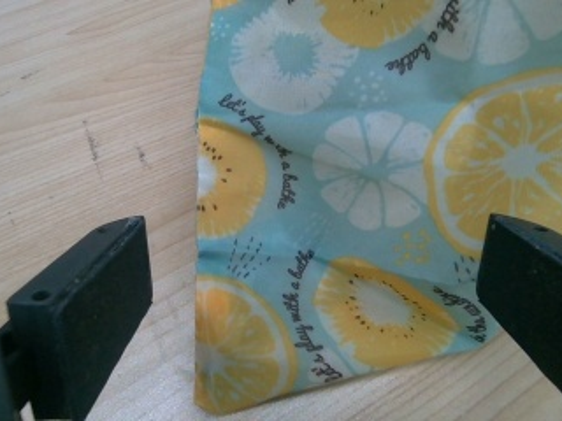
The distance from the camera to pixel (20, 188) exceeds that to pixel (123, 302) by 9.5 centimeters.
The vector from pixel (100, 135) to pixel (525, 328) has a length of 19.0 centimeters.
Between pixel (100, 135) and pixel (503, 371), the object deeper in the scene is pixel (100, 135).
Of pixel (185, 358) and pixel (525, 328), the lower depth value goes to pixel (525, 328).
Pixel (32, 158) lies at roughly 18.4 centimeters from the camera.
